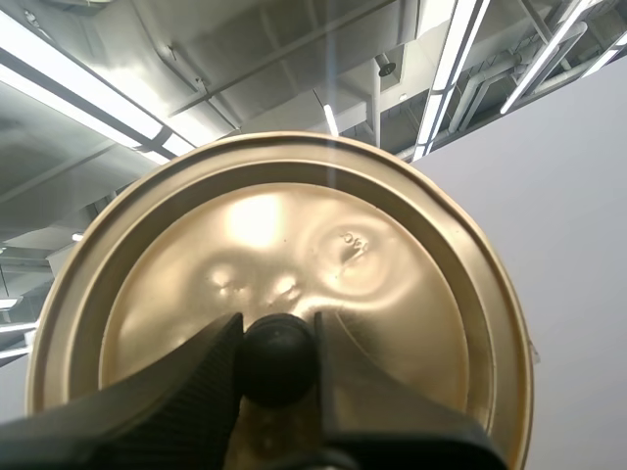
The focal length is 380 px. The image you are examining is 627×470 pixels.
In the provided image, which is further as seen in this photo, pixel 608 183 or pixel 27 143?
pixel 27 143

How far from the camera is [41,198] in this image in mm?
2354

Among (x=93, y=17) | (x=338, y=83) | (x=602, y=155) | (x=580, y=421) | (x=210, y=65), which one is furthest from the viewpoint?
(x=338, y=83)

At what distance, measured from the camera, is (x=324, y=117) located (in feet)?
8.59

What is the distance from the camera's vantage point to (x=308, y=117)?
2560mm

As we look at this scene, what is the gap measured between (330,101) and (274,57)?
60.6 centimetres

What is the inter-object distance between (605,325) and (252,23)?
1822mm

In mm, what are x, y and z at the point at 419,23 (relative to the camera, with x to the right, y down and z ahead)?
(547, -1160, 2084)

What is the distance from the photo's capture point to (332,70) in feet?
7.19

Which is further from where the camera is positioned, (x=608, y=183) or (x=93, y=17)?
(x=93, y=17)

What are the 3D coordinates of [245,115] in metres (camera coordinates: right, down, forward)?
(-0.453, -0.719, 2.294)

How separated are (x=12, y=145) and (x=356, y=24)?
1.84 meters

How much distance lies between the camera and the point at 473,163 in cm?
53.5

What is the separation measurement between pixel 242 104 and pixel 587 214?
204.3cm

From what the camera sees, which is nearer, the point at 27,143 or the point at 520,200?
the point at 520,200

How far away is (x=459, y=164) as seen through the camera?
0.54m

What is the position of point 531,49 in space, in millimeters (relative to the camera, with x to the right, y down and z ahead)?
(1561, -1369, 2791)

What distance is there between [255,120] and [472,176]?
207.2 centimetres

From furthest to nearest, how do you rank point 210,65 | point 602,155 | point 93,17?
point 210,65, point 93,17, point 602,155

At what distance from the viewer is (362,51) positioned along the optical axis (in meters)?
2.13

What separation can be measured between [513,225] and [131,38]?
1789mm

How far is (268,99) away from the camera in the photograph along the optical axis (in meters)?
2.24

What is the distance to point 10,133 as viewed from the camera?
1.82 m
